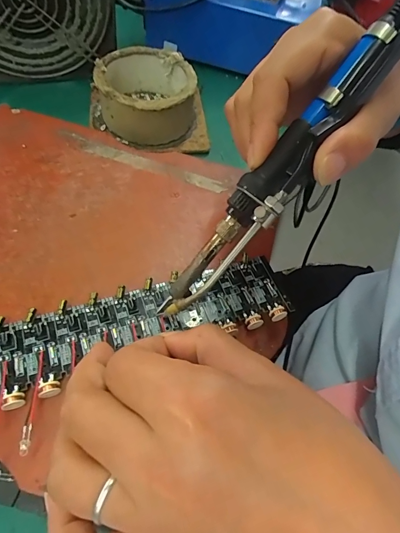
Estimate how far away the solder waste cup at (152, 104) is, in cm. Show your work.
Opposite edges: (92, 98), (199, 98)
Real size ~ 10.0 cm
Size in the image = 199 - 92 = 107 px
Focal length ~ 360 px
Depth = focal length * real size / size in the image = 360 * 10.0 / 107 = 33.6 cm
